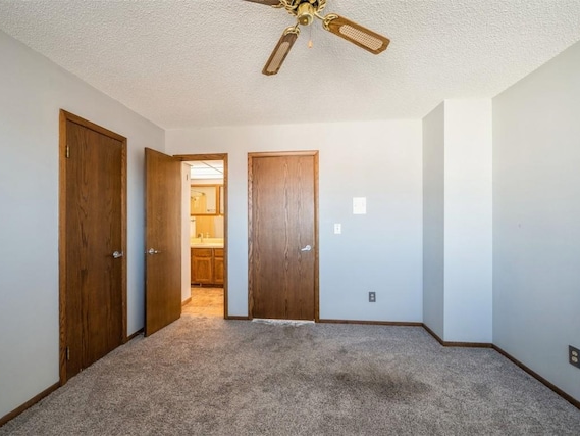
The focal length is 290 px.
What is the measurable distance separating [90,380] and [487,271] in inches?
143

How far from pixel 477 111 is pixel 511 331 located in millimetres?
2053

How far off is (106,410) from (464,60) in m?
3.50

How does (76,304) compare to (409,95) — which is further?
(409,95)

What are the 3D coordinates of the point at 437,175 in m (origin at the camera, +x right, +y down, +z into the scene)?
(1.52, -0.44, 3.02)

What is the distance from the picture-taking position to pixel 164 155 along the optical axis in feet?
11.0

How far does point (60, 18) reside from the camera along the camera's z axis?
1.62 meters

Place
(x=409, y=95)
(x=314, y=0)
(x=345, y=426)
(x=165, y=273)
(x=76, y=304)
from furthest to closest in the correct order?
(x=165, y=273), (x=409, y=95), (x=76, y=304), (x=345, y=426), (x=314, y=0)

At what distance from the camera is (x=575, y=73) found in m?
1.98

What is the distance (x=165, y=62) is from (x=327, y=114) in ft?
5.79

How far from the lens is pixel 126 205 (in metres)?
2.91

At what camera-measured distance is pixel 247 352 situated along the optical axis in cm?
270

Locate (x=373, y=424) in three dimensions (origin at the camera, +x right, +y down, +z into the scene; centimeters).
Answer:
(51, 127, 179)

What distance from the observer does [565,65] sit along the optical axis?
6.74 ft

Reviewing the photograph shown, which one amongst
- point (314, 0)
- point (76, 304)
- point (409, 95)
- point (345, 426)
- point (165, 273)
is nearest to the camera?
point (314, 0)

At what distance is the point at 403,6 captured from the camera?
1.59 meters

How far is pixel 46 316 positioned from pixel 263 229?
2.21 meters

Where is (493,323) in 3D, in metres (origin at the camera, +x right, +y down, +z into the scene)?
(1.97, 1.02, 2.85)

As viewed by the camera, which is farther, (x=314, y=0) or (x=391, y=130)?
(x=391, y=130)

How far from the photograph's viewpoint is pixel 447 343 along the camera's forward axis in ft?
9.47

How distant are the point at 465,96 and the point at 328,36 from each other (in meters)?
1.72

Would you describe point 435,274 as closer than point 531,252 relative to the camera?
No

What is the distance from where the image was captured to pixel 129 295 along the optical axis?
9.80ft
